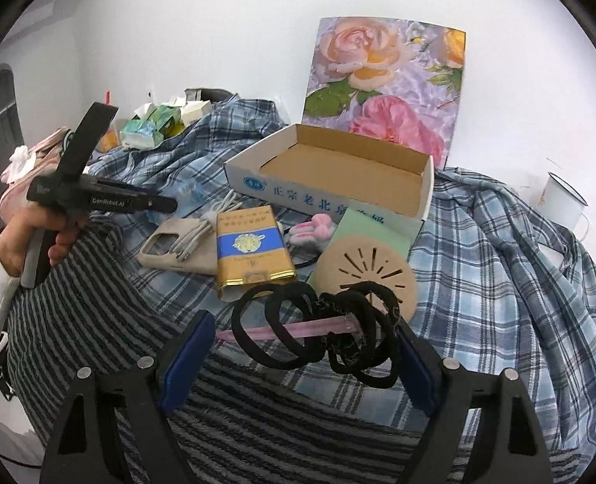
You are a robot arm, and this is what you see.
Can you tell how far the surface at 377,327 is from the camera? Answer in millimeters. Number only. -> 90
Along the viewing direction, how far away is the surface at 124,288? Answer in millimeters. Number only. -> 158
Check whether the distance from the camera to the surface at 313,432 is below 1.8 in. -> no
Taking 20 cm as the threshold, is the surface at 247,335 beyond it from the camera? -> no
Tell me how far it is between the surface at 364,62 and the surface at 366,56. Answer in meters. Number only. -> 0.016
